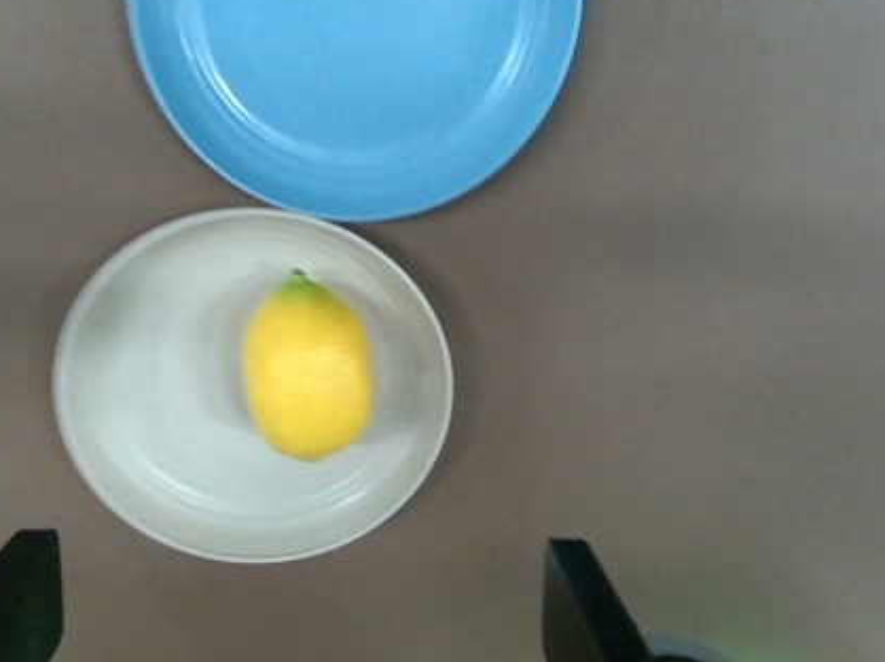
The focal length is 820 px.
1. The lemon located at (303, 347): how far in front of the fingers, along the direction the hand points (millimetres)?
204mm
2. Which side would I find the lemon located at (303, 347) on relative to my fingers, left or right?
Left
